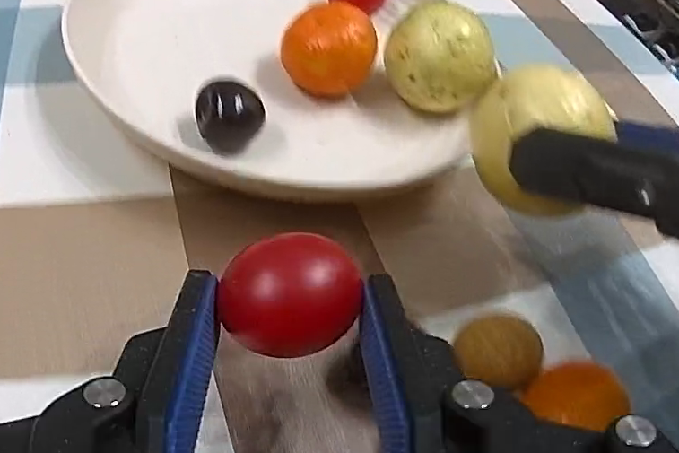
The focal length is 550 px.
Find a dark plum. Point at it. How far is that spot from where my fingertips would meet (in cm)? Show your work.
Where the fingertips would meet: at (288, 290), depth ≈ 13.1 cm
Dark plum: at (229, 117), depth ≈ 19.1 cm
Forward = object depth - fingertip depth = 19.1 - 13.1 = 6.0 cm
Right of the fingertips ≈ -2.1 cm
Down from the fingertips ≈ -4.5 cm
Straight-line distance = √(forward² + right² + down²) = √(6.0² + (-2.1)² + (-4.5)²) = 7.8 cm
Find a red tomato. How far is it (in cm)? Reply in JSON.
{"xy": [291, 294], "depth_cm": 10.9}
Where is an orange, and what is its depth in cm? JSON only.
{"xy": [574, 395], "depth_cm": 12.0}
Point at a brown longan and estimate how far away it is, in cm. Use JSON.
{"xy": [498, 348], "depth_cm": 14.0}
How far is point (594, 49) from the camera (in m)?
0.350
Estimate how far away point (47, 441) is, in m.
0.065
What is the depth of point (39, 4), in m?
0.257
